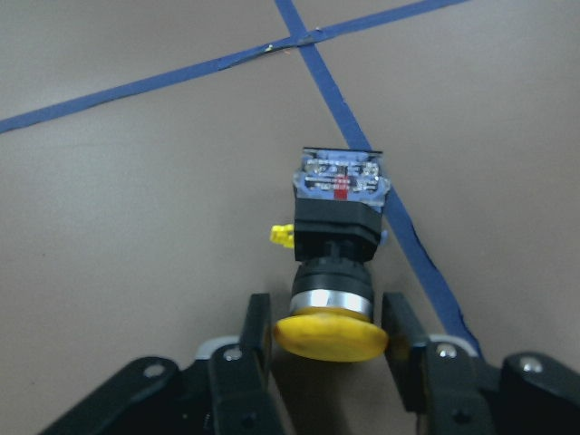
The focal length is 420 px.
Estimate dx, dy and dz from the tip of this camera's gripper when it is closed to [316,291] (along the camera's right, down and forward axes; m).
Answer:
(-0.005, -0.014, -0.023)

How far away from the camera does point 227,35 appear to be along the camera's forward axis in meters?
0.242

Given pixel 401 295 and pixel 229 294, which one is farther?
pixel 229 294

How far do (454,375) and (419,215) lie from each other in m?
0.096

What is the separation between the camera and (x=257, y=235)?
0.601ft

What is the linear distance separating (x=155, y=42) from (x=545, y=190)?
0.217 metres

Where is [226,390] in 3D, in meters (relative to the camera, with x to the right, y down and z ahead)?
(-0.015, 0.038, 0.092)

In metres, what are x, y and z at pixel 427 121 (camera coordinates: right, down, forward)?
(0.064, -0.047, 0.210)

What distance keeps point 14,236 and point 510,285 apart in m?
0.211

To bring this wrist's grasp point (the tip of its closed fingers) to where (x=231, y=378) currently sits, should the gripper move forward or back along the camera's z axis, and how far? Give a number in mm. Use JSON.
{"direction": "back", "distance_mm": 60}

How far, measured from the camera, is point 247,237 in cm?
18.2

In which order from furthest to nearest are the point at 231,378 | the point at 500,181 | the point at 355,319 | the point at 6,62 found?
the point at 6,62 → the point at 500,181 → the point at 355,319 → the point at 231,378

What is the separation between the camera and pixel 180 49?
0.238 metres

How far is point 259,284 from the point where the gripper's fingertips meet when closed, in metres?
0.032

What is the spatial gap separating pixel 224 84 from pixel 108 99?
0.199 feet

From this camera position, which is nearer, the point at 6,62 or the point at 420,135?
the point at 420,135

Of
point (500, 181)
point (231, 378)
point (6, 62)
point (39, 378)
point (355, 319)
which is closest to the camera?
point (231, 378)

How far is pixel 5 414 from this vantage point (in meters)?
0.151

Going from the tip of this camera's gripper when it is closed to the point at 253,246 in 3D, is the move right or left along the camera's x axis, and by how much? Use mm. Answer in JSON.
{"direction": "left", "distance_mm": 30}

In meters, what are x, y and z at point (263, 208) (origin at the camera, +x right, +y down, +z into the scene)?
(-0.015, -0.003, 0.189)

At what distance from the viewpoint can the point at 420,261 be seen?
17.6cm

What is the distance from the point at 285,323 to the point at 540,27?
228 mm

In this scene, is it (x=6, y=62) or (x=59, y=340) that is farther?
(x=6, y=62)

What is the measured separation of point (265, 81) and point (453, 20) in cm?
11.7

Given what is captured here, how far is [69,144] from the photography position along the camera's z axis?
20.8cm

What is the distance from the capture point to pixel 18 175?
0.200 metres

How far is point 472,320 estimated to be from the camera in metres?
0.164
